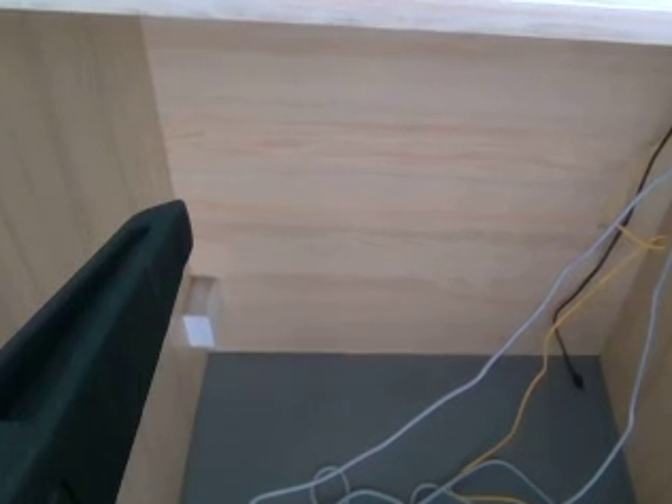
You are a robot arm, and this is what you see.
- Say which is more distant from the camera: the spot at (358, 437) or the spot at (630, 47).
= spot at (358, 437)
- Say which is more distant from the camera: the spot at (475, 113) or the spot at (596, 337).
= spot at (596, 337)
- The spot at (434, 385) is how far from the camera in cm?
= 127
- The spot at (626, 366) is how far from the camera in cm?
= 118
